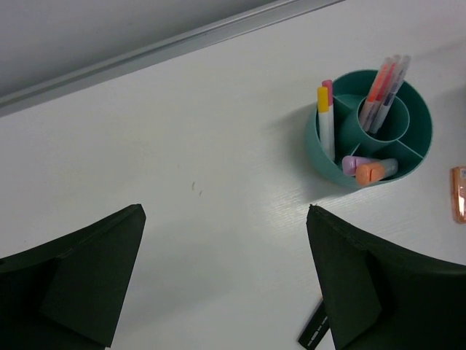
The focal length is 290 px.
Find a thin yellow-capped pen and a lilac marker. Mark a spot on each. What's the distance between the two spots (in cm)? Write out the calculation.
Thin yellow-capped pen: at (322, 91), depth ≈ 34.3 cm
Lilac marker: at (350, 162), depth ≈ 32.6 cm
Gap across the image ≈ 9.0 cm
Depth gap = 34.3 − 32.6 = 1.7 cm
Straight-line distance = √(gap across the image² + depth gap²) = √(9.0² + 1.7²) = 9.2 cm
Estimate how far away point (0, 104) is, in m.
0.485
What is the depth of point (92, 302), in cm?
9.8
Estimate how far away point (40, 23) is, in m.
0.408
